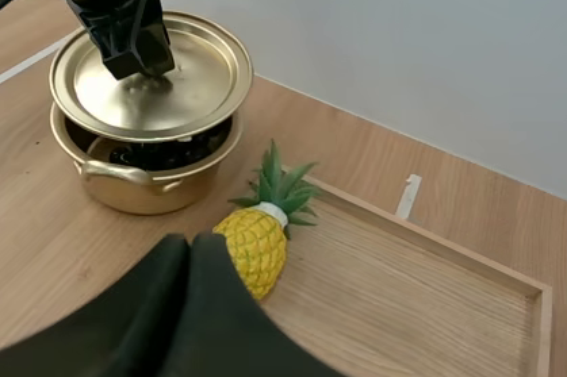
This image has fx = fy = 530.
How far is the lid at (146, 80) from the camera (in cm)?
44.7
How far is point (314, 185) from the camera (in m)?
0.485
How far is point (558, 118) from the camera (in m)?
0.508
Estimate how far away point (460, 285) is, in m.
0.438
